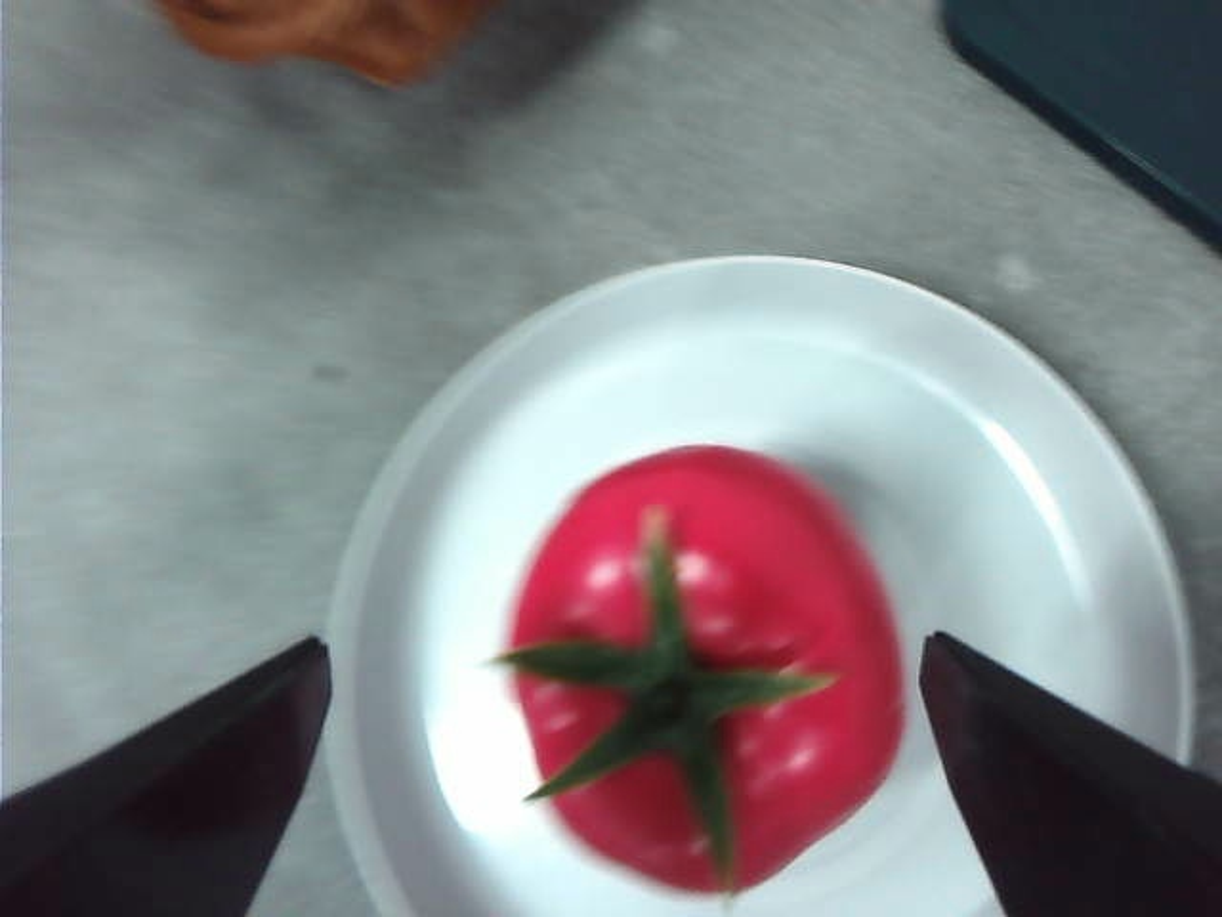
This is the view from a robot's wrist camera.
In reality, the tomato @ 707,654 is 7 centimeters wide.
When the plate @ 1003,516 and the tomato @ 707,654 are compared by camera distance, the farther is the plate.
